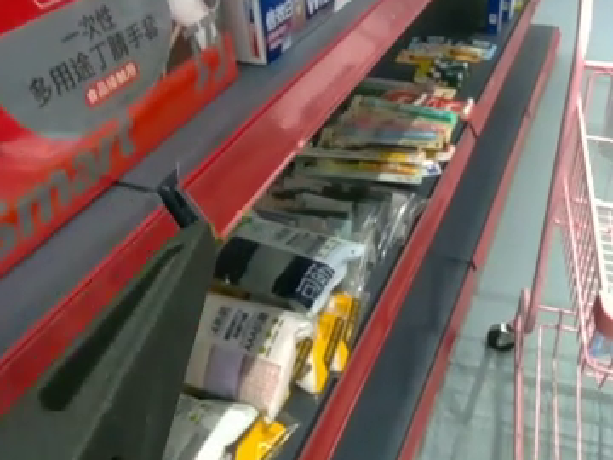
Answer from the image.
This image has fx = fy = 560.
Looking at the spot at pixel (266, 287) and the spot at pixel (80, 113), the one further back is the spot at pixel (266, 287).
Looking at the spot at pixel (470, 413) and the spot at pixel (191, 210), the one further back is the spot at pixel (470, 413).
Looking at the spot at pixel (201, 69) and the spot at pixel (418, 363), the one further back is the spot at pixel (418, 363).
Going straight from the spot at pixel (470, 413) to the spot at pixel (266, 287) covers 69.2 cm.
